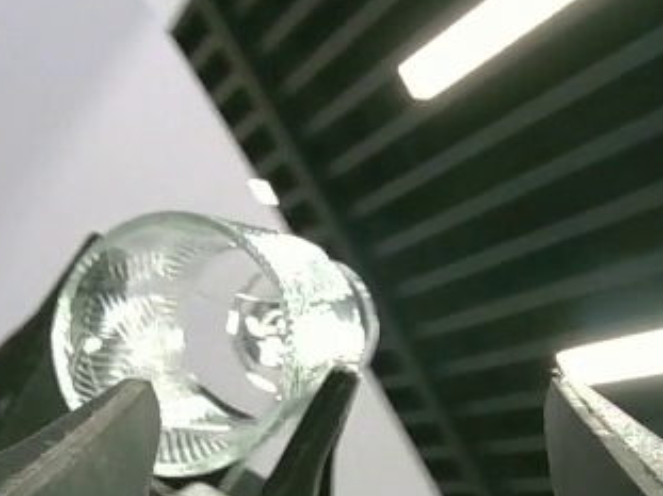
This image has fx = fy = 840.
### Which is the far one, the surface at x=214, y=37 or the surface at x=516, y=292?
surface at x=214, y=37

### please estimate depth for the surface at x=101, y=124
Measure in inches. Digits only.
34.7

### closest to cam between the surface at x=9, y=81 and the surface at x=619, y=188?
surface at x=9, y=81

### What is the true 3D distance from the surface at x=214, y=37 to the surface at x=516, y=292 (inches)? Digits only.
57.3

